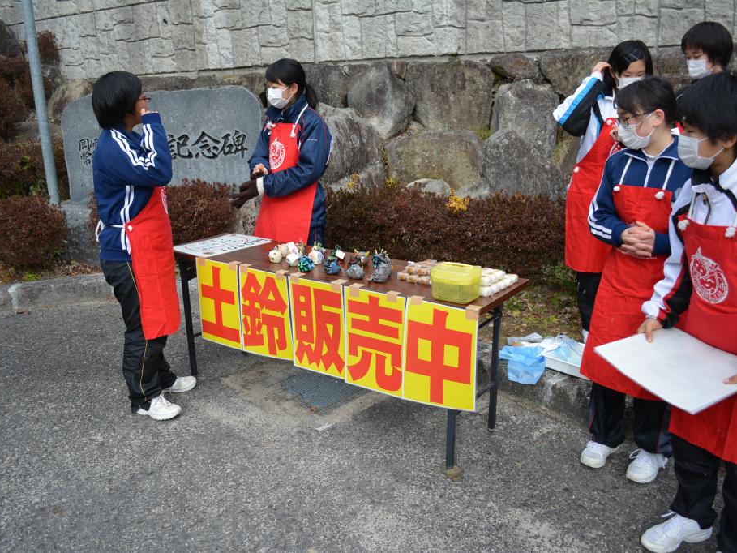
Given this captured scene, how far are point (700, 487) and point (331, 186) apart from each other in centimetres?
620

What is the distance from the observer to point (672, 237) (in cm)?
262

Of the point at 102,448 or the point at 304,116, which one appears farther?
the point at 304,116

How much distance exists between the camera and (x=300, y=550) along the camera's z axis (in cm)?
282

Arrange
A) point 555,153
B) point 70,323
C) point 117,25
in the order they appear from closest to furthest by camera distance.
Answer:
point 70,323 < point 555,153 < point 117,25

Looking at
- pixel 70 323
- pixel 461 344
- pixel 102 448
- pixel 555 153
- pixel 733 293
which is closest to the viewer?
pixel 733 293

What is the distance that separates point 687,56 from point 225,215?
4695mm

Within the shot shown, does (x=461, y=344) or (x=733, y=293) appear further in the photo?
(x=461, y=344)

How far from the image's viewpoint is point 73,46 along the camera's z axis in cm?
1391

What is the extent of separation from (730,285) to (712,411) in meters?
0.53

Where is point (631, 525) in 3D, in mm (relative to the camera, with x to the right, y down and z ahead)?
(1266, 1197, 2887)

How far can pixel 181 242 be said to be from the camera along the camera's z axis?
6.40m

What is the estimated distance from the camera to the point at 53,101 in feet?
44.9

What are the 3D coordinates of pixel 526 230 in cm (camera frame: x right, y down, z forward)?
(137, -40, 520)

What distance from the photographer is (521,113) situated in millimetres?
8612

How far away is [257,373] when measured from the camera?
4664 millimetres

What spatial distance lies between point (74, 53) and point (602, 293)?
1439 cm

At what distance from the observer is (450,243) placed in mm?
5465

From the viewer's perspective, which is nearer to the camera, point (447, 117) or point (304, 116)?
point (304, 116)

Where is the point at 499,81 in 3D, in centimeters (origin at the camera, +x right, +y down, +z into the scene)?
(198, -294, 907)

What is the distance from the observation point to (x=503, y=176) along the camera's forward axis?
24.8 feet

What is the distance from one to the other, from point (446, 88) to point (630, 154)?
6.79m

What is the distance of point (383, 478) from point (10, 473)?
2.11 metres
